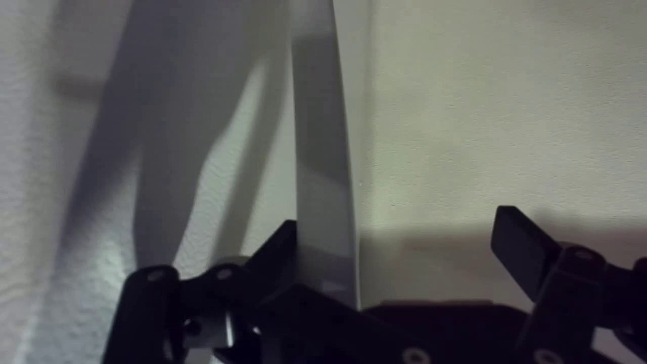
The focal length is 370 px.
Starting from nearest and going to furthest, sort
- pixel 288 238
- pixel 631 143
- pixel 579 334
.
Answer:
pixel 579 334 → pixel 288 238 → pixel 631 143

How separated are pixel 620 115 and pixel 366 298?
70.3cm

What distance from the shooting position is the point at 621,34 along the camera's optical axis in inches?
35.20

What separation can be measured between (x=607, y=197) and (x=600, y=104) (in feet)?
0.735

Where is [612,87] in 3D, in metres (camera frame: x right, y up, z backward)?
(0.661, 0.219, -0.858)

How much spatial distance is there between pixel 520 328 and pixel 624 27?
113.1 centimetres

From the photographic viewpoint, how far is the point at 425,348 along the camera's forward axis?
0.244ft

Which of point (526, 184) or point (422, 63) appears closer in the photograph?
point (526, 184)

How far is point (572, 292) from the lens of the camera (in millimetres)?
95

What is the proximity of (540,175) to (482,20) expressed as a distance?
45.0 centimetres

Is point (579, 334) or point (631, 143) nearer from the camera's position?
point (579, 334)

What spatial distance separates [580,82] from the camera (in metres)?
0.879

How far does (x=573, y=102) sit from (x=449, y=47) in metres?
0.326

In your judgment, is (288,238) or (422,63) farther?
(422,63)

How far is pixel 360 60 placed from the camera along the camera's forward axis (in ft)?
3.243

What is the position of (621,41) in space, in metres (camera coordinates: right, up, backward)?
(0.708, 0.337, -0.889)

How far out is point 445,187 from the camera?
868 mm

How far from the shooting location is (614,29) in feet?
2.962

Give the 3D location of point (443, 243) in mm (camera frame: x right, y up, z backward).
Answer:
(262, -137, -830)

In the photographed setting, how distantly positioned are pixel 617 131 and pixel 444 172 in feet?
1.255

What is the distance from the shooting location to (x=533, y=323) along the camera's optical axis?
0.271 feet

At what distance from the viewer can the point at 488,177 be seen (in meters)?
0.853

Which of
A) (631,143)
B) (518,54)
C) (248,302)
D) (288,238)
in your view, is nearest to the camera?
(248,302)
